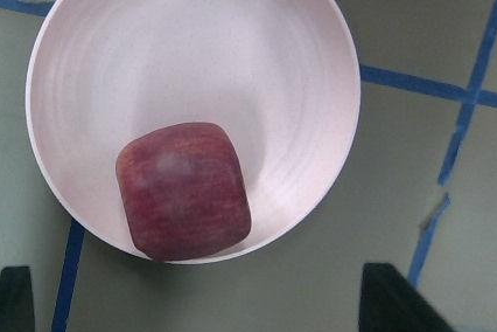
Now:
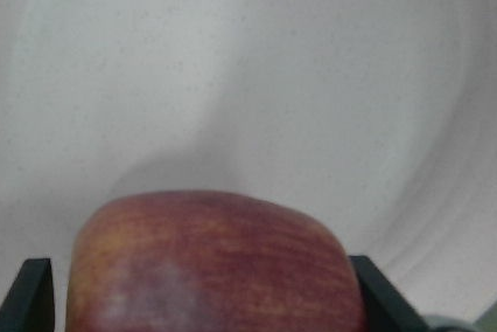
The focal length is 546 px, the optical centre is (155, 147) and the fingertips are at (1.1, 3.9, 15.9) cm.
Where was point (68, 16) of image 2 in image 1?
[114, 73]
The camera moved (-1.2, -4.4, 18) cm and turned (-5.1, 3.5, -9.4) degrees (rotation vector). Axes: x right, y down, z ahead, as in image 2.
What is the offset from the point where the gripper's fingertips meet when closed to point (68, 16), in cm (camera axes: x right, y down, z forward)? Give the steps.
In image 1: (114, 73)
Lens distortion: small
Corrected for the turn = (114, 73) rotated by (5.1, -3.5, 9.4) degrees = (96, 14)
Parallax in x = 96 - 68 = 28 px
Pixels from centre = 96 - 155 = -59 px
Depth = (focal length * move right - pixels from centre * move ahead) / parallax = (546 * (-1.2) - (-59) * 18) / 28 = (-655.2 - (-1062)) / 28 = 406.8 / 28 = 14.5 cm
Right of the camera = (x - centre x) * depth / focal length = (68 - 155) * 14.5 / 546 = -2.3 cm
Down from the camera = (y - centre y) * depth / focal length = (16 - 147) * 14.5 / 546 = -3.5 cm
Offset = (right, down, depth) - fingertips = (-2.3, -3.5, 14.5) - (1.1, 3.9, 15.9) = (-3.4, -7.4, -1.4) cm
Between the fingers? no
